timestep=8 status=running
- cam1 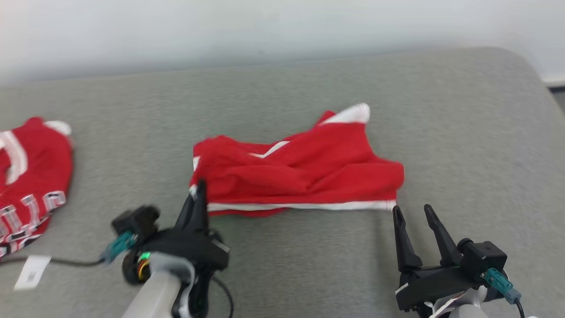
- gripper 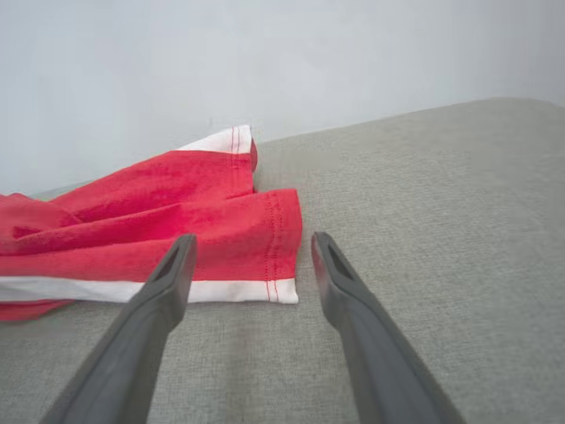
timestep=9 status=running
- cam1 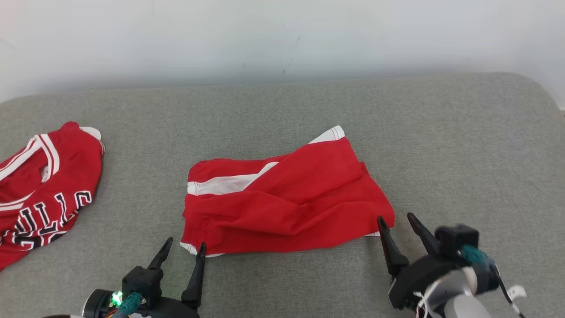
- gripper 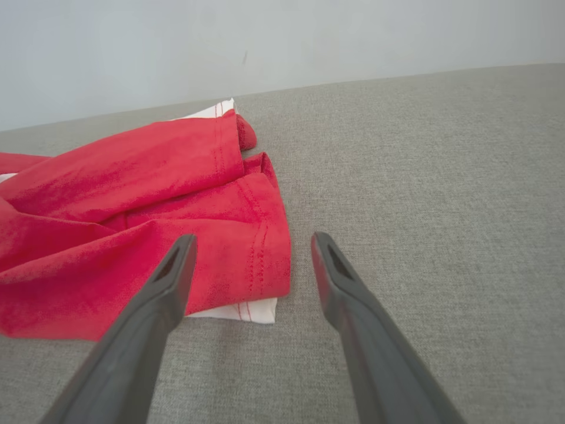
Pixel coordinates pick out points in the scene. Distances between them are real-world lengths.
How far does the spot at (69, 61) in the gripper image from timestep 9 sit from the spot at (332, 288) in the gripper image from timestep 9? 64.9 cm
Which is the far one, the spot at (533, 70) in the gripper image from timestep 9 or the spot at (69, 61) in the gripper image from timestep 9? the spot at (69, 61) in the gripper image from timestep 9
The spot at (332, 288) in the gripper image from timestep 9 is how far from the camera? 8.6 cm
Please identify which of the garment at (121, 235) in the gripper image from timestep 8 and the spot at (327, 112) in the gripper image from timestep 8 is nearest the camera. the garment at (121, 235) in the gripper image from timestep 8
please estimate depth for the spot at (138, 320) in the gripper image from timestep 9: 7.0 cm
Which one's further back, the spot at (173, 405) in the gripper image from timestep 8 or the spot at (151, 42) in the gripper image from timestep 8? the spot at (151, 42) in the gripper image from timestep 8
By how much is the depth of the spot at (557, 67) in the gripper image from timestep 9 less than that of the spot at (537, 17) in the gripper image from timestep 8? 14.3 cm
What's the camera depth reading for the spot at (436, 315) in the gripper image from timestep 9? 14.4 cm
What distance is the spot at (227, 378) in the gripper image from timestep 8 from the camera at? 14.2 cm
